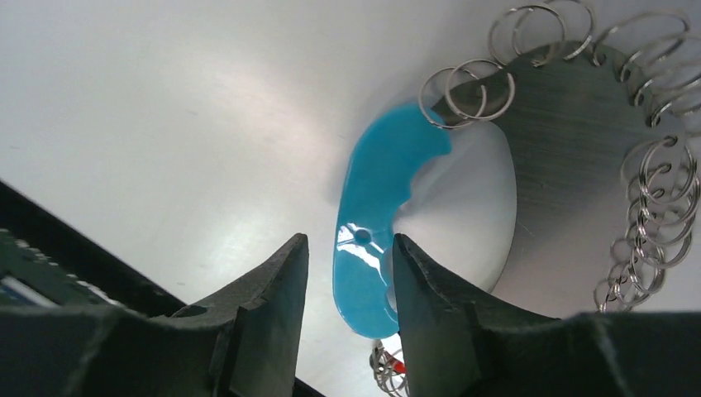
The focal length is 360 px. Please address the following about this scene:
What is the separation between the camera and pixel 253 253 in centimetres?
19.2

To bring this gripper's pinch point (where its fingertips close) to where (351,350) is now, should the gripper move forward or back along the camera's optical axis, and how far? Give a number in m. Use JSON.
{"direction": "forward", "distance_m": 0.065}

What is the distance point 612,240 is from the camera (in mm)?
143

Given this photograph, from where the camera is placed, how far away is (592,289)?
15.7 centimetres

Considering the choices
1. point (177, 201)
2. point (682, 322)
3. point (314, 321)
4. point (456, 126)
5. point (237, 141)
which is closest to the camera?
point (682, 322)

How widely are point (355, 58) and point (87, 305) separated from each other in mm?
258

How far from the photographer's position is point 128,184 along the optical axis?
0.615 feet

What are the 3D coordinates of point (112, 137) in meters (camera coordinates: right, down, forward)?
(-0.119, -0.030, 0.174)

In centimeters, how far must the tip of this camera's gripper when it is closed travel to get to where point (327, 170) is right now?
3.2

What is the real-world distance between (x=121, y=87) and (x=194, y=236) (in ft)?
0.269

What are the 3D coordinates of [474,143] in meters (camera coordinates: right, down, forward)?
(0.046, -0.021, 0.136)

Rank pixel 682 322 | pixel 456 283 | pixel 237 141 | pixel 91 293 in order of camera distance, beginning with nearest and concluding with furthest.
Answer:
pixel 682 322 < pixel 456 283 < pixel 237 141 < pixel 91 293

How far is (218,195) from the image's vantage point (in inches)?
7.00

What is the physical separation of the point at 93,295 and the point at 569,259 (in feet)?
0.947

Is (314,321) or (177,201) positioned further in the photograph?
(314,321)

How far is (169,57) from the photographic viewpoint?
147mm

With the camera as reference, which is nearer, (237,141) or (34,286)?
(237,141)

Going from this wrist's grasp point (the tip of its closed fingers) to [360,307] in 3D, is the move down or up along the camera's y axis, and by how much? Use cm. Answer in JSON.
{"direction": "down", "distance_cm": 3.6}

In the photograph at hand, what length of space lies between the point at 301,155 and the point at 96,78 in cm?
10.1

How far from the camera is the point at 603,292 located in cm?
15.7

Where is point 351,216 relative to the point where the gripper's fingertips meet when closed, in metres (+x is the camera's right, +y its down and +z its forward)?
(0.001, -0.010, 0.004)

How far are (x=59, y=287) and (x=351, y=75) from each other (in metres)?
0.257

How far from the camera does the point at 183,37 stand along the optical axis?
142 mm

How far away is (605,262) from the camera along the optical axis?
0.149 metres

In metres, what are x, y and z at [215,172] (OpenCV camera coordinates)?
(-0.067, -0.013, 0.171)

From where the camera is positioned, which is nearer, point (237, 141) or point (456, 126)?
point (456, 126)

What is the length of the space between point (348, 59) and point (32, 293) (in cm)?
28.9
